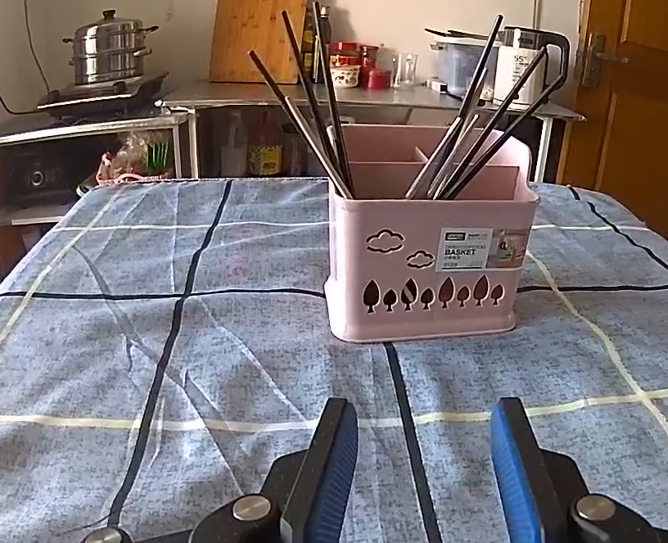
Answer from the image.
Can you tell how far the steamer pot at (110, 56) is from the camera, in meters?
That's 1.298 meters.
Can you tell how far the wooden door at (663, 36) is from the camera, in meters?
That's 1.255 meters.
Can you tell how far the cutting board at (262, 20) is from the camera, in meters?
That's 1.519 meters.
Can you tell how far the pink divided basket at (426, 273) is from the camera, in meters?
That's 0.354 meters.
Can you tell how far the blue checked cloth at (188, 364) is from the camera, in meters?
That's 0.340 meters.
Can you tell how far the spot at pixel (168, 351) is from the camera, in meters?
That's 0.350 meters.
